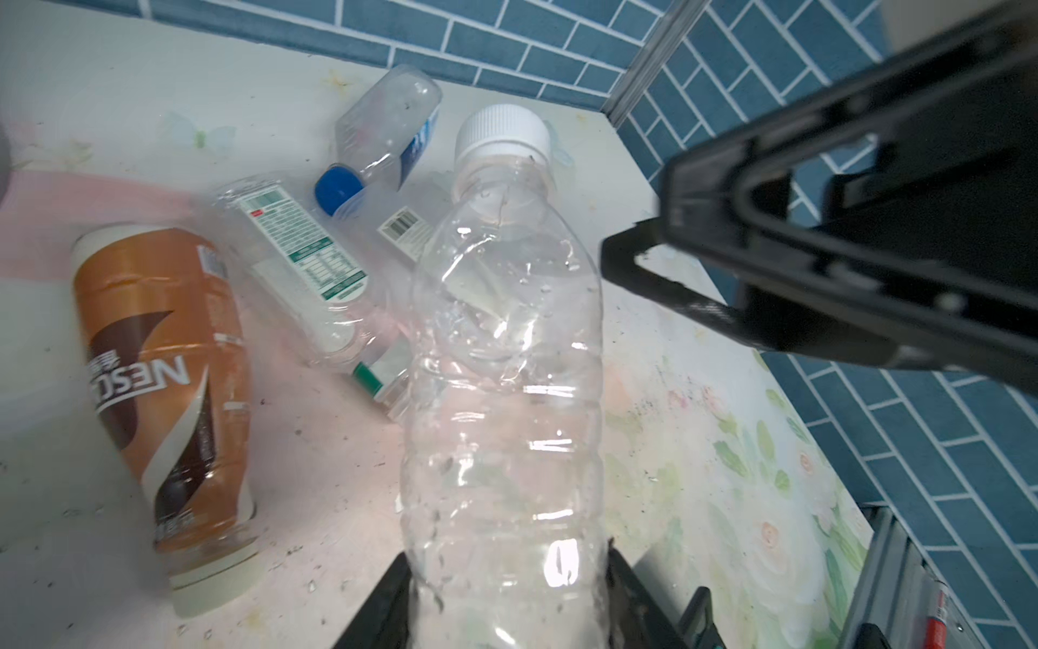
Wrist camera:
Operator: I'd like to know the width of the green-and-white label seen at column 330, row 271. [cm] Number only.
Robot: 2.7
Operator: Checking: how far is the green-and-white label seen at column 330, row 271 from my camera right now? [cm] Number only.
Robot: 20.6
